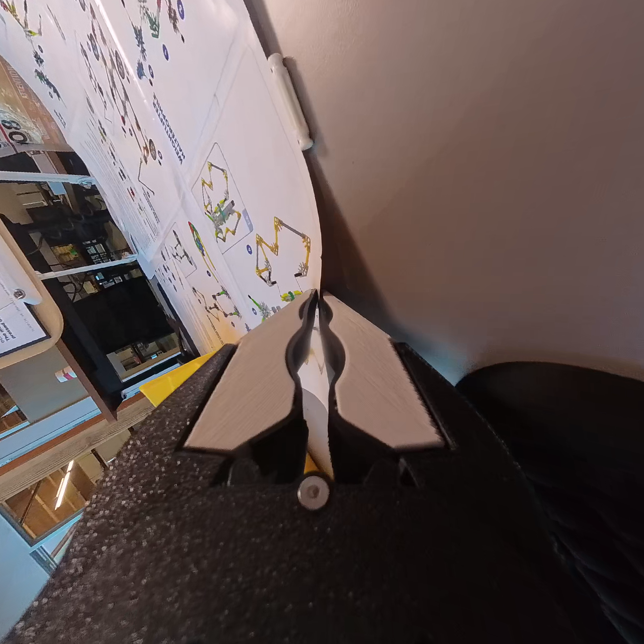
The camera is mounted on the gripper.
Operator: Estimate how far from the lens the surface at column 336, row 194 is.
Robot: 0.118 metres.
Operator: Depth to the surface at column 44, row 303, please.
Robot: 0.372 metres.
Operator: I want to know how far the surface at column 368, row 449 is from the camera.
Robot: 0.068 metres.
Operator: is the camera less than 0.2 metres away from the surface at column 628, row 642
Write 1 for yes and 0 for no.
Robot: 1
Operator: is the camera less than 1 metre away from the surface at column 54, row 260
Write 1 for yes and 0 for no.
Robot: 0
Operator: quick q: the surface at column 157, row 314 under 3 metres from the cam? Write 1 for yes and 0 for no.
Robot: 1
Operator: How far does the camera sit from the surface at column 406, row 441?
Robot: 0.066 metres.
